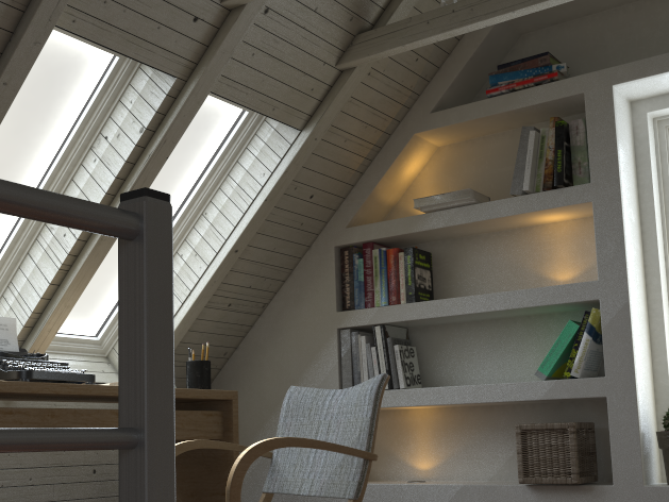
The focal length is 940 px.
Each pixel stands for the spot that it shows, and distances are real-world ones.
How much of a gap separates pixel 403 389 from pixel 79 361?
1.26m

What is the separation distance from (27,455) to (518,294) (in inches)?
71.4

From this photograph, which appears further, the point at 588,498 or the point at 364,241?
the point at 364,241

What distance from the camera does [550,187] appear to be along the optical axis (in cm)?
333

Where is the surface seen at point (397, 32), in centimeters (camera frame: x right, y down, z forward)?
(20, -71, 311)

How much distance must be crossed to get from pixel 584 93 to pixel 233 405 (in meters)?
1.63

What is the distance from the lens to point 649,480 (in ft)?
9.96

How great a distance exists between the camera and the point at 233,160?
348 centimetres

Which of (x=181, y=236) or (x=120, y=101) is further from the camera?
(x=181, y=236)

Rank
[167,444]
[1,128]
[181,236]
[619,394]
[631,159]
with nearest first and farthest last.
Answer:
[167,444]
[1,128]
[619,394]
[631,159]
[181,236]

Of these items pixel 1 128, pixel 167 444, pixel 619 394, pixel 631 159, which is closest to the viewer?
pixel 167 444

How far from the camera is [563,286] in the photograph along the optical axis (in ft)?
10.6

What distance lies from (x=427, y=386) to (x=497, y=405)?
0.99 ft

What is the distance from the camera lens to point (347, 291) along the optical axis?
3.73 meters

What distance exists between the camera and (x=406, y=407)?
362 cm

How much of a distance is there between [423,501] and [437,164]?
4.35 feet

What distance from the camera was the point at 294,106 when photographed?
127 inches

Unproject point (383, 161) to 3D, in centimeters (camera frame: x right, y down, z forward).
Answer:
(19, -35, 370)

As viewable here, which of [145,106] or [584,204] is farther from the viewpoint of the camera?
[584,204]

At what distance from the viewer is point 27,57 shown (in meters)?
2.38

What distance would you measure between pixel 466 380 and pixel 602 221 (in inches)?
31.8

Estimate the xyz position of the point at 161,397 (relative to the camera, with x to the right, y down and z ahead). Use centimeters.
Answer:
(-14, 12, 73)

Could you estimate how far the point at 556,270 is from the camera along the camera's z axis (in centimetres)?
346
